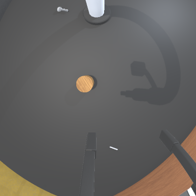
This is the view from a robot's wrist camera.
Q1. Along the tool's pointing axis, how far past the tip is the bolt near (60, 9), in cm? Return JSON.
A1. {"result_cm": 24.9}

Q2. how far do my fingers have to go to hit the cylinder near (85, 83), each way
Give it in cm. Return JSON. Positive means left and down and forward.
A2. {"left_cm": 6.9, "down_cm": -3.0, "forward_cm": 21.5}

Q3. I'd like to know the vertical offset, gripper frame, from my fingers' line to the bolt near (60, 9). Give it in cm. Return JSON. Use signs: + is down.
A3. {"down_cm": -30.6}

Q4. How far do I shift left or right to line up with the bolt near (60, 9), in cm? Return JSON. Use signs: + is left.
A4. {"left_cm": 15.9}

